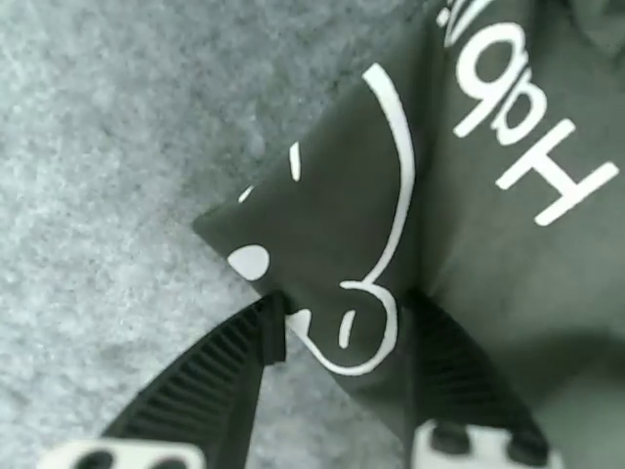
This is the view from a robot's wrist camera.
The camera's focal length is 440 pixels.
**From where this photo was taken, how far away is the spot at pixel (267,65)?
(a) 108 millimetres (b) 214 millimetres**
a

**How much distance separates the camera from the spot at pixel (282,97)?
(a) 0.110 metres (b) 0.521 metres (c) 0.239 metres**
a

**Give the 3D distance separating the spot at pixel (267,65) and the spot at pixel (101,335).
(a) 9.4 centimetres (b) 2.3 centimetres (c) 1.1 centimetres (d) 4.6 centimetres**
a

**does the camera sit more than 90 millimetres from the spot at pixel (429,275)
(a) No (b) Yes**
b

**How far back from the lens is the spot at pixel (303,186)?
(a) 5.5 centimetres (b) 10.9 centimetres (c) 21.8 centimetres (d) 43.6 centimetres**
b

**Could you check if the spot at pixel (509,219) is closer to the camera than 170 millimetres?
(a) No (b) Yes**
b

